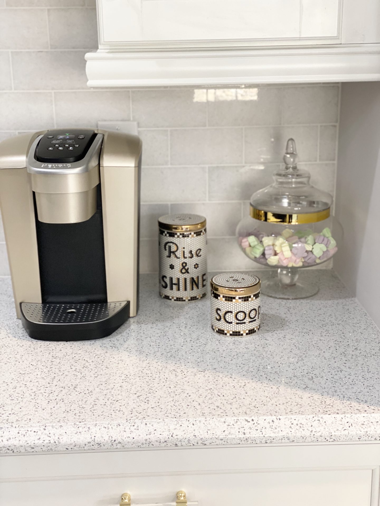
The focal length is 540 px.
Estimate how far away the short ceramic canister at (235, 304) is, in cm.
100.2
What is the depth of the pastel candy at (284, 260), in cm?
112.0
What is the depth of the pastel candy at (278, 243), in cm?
111.9
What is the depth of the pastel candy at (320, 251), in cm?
112.0
